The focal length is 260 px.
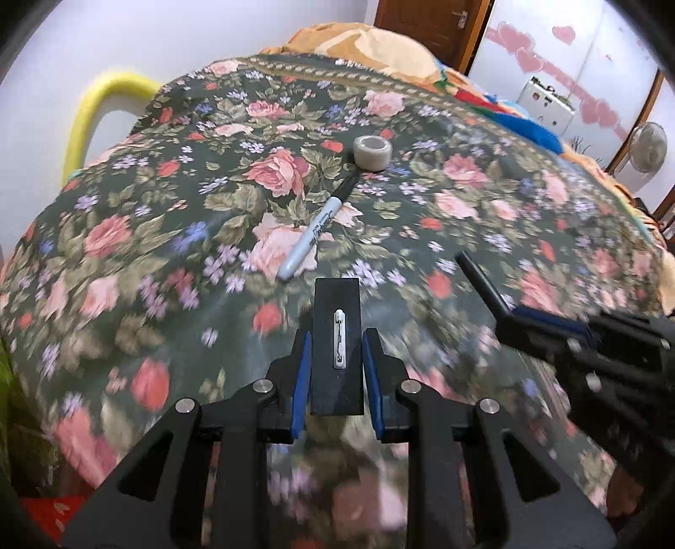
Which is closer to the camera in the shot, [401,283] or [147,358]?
[147,358]

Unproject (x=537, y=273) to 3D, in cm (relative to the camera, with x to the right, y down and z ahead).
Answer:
(19.8, 0.1, 20.2)

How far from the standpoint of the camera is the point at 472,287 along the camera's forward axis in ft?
0.607

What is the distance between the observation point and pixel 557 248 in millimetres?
230

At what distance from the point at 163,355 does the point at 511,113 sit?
996 millimetres

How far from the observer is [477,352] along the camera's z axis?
15.5 cm

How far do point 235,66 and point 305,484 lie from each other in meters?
0.505

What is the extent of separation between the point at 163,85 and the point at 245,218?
344 millimetres

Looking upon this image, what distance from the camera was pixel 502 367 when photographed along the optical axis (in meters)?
0.149

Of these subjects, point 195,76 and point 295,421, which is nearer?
point 295,421

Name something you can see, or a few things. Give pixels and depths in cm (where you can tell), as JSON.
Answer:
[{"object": "silver pin", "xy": [338, 338], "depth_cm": 12.0}, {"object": "grey Sharpie marker", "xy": [319, 228], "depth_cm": 19.0}, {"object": "yellow padded bar", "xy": [91, 114]}, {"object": "floral bedspread", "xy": [464, 203], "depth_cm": 24.3}]

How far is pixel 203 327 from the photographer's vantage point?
0.143m

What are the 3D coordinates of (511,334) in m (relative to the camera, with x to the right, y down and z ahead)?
(0.091, 0.032, 0.110)

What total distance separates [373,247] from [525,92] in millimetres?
1733

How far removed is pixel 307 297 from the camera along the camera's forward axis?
16.6 cm

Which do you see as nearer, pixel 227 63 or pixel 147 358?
pixel 147 358

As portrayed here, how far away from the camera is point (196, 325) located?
141mm

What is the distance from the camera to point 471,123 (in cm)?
27.4
